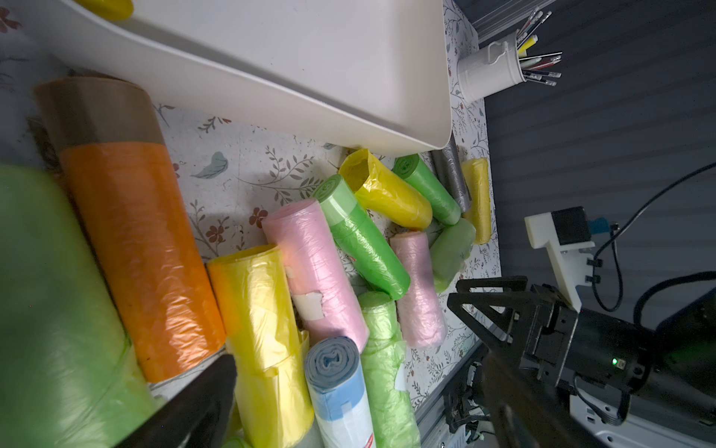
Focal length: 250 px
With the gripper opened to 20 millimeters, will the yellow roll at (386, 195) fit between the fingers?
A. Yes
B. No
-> B. No
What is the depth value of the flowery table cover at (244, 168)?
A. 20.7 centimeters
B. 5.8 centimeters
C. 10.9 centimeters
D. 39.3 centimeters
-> A. 20.7 centimeters
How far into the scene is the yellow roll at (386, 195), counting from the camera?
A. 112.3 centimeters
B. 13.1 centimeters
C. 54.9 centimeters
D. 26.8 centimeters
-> D. 26.8 centimeters
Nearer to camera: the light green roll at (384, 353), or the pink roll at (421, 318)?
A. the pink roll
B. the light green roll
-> B. the light green roll
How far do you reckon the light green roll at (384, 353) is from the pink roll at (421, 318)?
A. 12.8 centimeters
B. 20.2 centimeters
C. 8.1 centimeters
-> C. 8.1 centimeters
